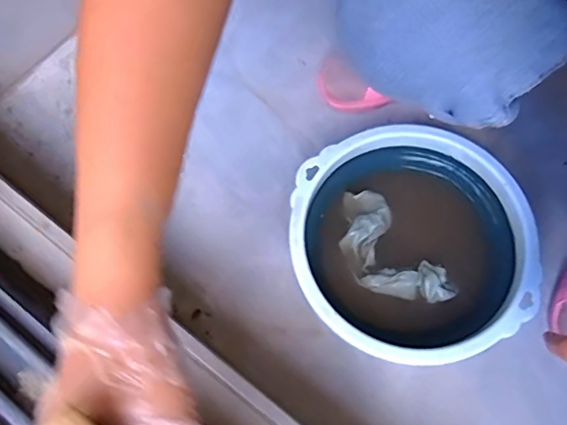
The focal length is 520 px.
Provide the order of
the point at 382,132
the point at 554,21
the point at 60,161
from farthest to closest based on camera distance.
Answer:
1. the point at 60,161
2. the point at 382,132
3. the point at 554,21

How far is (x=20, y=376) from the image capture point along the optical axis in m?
0.370

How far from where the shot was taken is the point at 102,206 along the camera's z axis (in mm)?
235

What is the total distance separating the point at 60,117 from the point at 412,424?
0.534 m

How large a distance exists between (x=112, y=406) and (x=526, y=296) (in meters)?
0.390

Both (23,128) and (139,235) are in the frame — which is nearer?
(139,235)

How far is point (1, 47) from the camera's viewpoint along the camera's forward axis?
60.6 cm

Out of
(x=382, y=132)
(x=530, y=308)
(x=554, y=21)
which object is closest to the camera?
(x=554, y=21)

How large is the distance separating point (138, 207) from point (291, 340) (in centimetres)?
34.8

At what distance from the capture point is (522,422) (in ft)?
1.774

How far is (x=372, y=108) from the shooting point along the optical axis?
64.0 cm

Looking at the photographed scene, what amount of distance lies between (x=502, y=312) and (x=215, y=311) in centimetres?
28.5

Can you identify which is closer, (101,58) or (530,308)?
(101,58)

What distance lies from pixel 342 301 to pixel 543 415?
0.240 m

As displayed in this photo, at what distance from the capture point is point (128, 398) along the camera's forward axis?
21.0 cm

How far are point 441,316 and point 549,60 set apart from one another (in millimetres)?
279

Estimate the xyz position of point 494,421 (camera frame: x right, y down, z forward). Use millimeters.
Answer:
(221, 219, 545)

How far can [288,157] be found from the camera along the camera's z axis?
0.631 m

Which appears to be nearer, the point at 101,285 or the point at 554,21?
the point at 101,285

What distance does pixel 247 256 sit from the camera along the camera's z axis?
1.920 feet

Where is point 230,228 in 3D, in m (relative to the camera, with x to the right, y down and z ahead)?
(-0.059, 0.018, 0.590)

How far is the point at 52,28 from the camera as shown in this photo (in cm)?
64.5

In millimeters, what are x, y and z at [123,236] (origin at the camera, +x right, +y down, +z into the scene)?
(-70, 10, 231)
